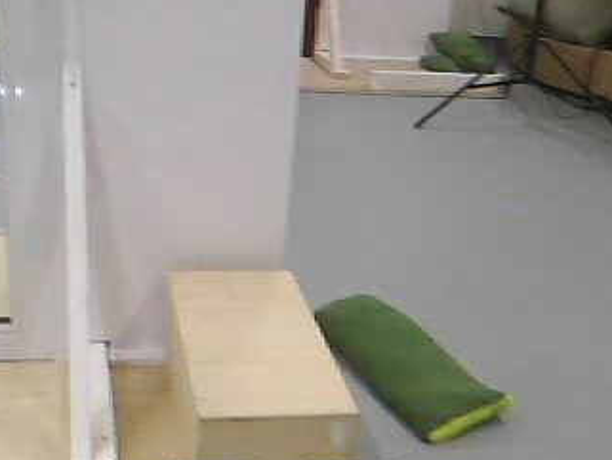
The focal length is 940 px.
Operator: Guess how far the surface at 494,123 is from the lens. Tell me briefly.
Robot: Roughly 3.73 m from the viewpoint.
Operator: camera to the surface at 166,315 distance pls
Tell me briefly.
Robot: Somewhere near 1.76 m.
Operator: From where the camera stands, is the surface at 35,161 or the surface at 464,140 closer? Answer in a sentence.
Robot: The surface at 35,161 is nearer.
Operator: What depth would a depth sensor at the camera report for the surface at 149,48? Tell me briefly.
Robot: 1.62 m from the camera.
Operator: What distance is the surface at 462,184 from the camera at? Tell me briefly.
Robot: About 3.04 m from the camera.
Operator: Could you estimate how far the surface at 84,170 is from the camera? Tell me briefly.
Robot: 1.67 m or so.
